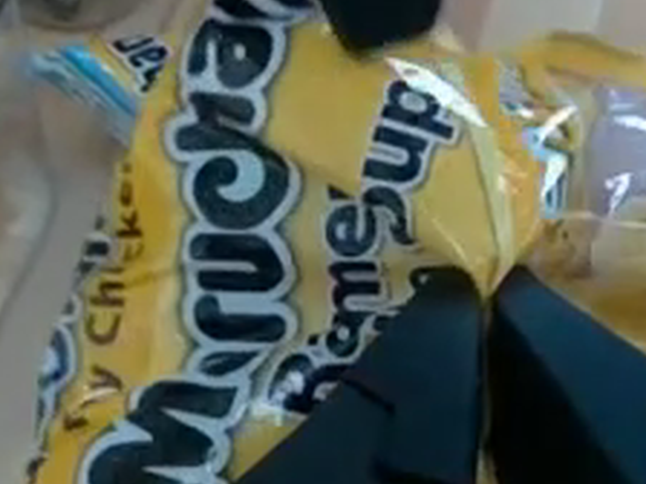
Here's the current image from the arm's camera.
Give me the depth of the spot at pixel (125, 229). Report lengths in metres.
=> Approximately 0.12 m.
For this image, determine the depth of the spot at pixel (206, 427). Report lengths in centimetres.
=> I'd say 11 cm.
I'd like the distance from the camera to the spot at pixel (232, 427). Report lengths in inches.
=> Roughly 4 in from the viewpoint.
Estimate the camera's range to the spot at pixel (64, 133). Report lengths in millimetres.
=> Roughly 326 mm from the viewpoint.
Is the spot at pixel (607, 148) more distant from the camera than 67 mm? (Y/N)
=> Y
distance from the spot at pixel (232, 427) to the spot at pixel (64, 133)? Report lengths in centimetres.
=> They're about 24 cm apart.
